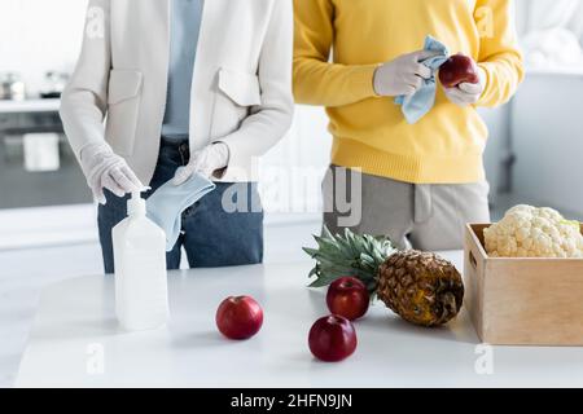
How much length does the spray bottle at pixel (140,269) have?
A. 0.12 m B. 0.23 m
B. 0.23 m
I'd like the real length of the pineapple, please.
A. 0.20 m B. 0.41 m C. 0.29 m D. 0.14 m
C. 0.29 m
Which is closest to the camera between the white latex glove at pixel (403,74) and the pineapple?
A. the white latex glove B. the pineapple
B. the pineapple
Quick one: is the red apple at pixel (332,338) under 0.04 m wide?
A. No B. Yes
A. No
I need the width of the spray bottle at pixel (140,269).
A. 0.13 m B. 0.03 m C. 0.08 m D. 0.05 m
C. 0.08 m
